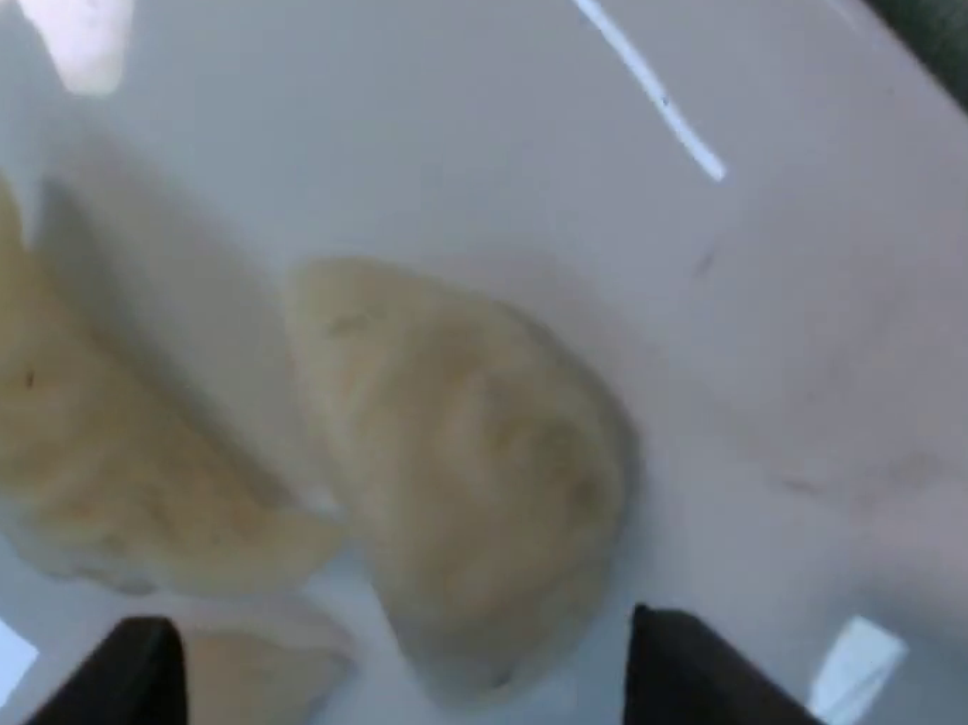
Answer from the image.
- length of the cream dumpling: 1.9 inches
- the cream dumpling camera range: 5.6 inches
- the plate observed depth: 5.1 inches
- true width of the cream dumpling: 1.3 inches
